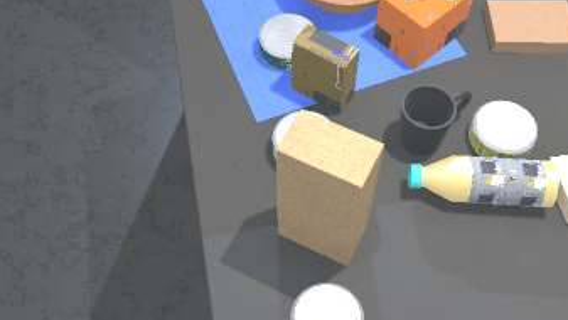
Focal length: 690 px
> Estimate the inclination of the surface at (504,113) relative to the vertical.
Roughly 90°
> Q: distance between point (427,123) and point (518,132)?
Roughly 120 mm
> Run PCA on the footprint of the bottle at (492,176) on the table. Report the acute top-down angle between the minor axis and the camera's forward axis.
Roughly 4°
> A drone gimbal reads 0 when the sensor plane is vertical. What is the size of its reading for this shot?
Roughly 59°
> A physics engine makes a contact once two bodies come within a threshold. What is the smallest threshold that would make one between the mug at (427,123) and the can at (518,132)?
Roughly 14 mm
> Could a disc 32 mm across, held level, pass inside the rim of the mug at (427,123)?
Yep
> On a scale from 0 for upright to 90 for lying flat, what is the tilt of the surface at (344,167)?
Roughly 89°
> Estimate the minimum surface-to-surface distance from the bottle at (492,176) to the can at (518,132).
Roughly 11 mm
